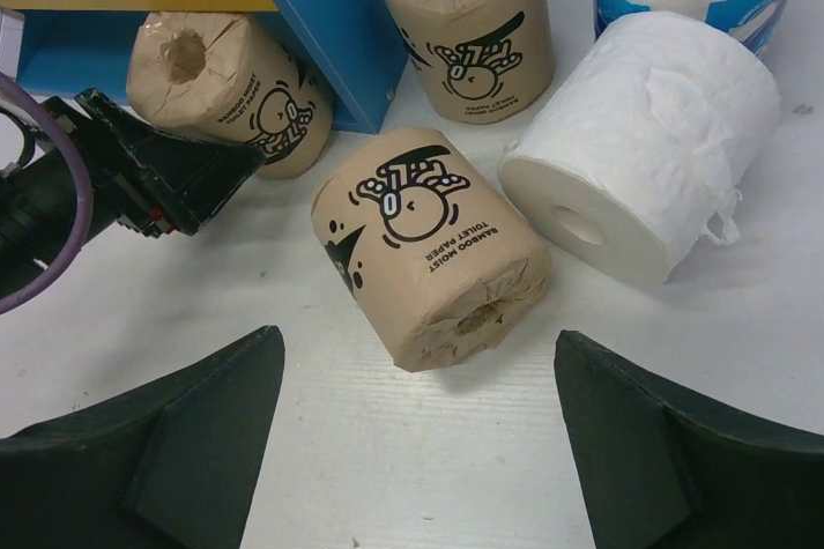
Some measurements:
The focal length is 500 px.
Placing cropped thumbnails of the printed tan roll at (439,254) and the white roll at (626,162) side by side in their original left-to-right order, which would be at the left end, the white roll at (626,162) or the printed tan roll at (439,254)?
the printed tan roll
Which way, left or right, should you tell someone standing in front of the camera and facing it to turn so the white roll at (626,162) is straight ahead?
left
